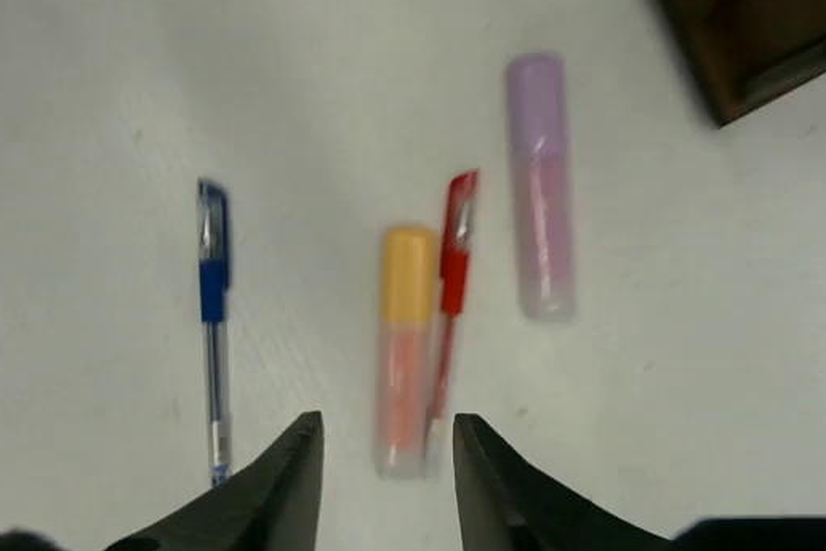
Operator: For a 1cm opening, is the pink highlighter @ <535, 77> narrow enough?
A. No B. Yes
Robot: A.
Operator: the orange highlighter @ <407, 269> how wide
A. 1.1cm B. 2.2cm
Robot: B.
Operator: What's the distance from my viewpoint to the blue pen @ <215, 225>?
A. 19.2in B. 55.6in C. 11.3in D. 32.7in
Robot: C.
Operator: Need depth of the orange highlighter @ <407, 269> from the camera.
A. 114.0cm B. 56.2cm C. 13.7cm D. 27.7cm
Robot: D.
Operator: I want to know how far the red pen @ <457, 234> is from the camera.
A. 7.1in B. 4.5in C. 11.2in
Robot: C.
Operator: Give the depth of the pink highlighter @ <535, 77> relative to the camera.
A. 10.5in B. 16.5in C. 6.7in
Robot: A.
